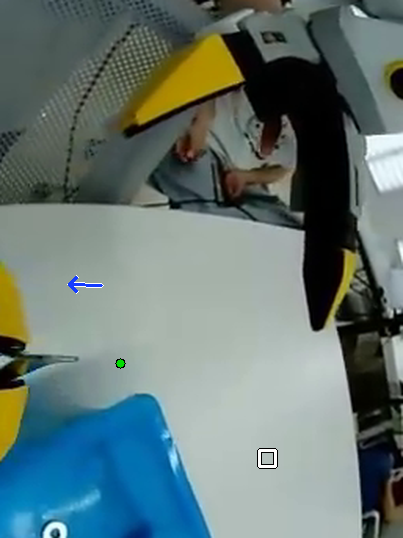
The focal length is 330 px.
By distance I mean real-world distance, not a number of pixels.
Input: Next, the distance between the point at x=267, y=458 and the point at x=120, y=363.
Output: 216 mm.
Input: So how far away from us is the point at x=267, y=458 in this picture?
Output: 311 mm.
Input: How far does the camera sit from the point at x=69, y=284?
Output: 199 mm.
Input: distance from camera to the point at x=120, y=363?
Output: 209 mm.
